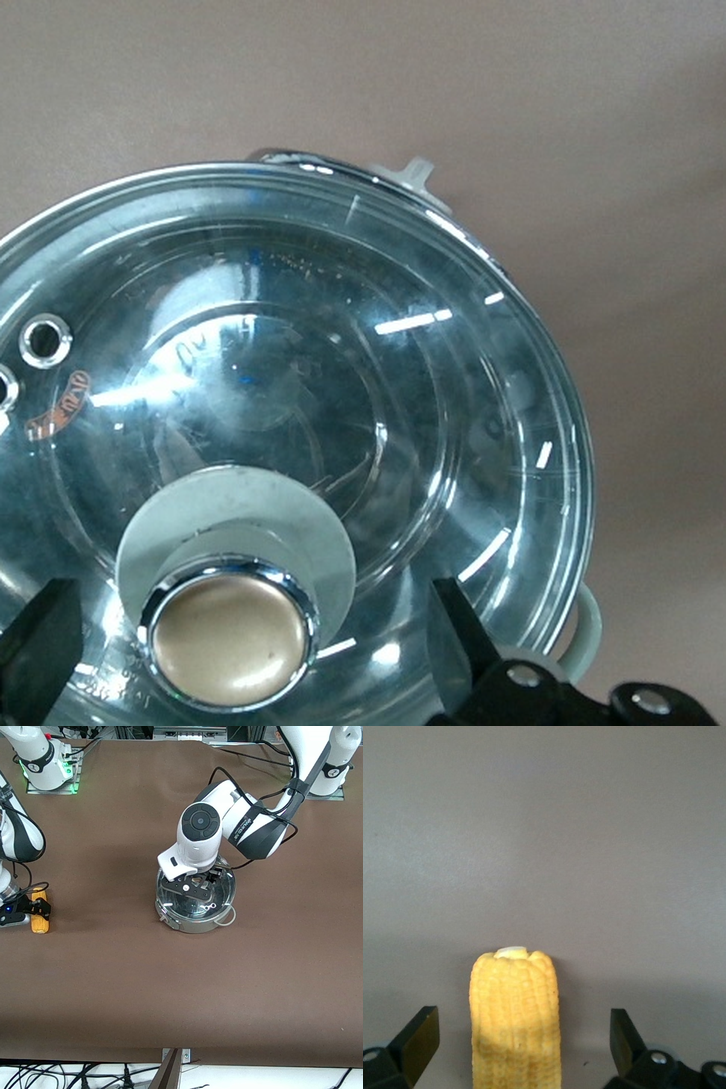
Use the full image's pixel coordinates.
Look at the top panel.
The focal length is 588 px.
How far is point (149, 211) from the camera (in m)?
0.160
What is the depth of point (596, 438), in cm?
35.2
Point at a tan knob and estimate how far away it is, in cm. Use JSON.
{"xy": [227, 643], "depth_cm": 14.2}
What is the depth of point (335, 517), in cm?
16.1
